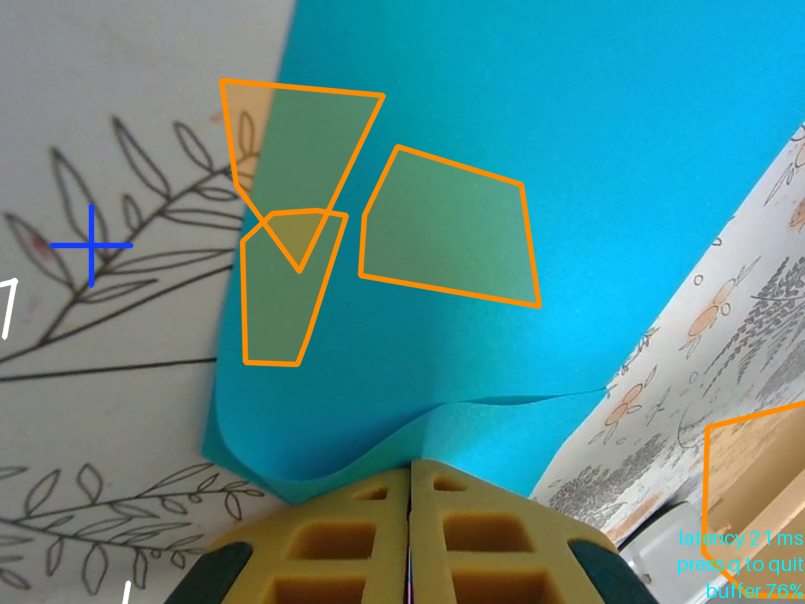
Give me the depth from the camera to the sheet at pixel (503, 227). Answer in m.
about 0.073 m
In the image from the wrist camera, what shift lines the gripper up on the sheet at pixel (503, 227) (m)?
0.014 m to the right and 0.050 m up
